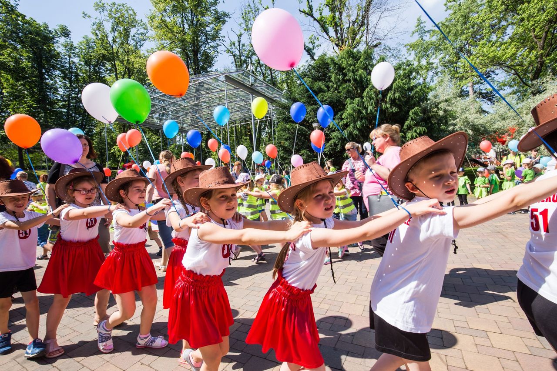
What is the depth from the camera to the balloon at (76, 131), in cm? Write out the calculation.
Edges: (68, 130), (83, 132)
Real span parallel to the image plane ≈ 28.9 cm
Span in pixels = √((83 − 68)² + (132 − 130)²) = 15 px
Focal length ≈ 270 px
Distance from the camera = focal length × real span / span in pixels = 270 × 28.9 / 15 = 520.2 cm
